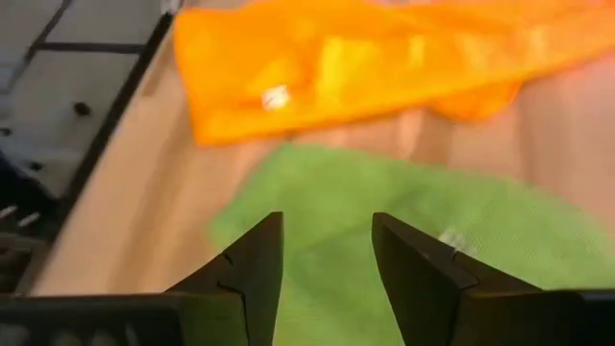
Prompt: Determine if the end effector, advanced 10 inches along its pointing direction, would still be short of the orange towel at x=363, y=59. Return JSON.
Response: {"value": false}

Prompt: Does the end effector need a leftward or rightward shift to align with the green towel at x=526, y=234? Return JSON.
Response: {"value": "right"}

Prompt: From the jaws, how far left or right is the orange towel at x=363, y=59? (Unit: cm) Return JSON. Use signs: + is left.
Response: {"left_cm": -4.3}

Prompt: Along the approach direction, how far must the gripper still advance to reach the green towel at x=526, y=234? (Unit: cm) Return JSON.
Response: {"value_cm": 9.6}

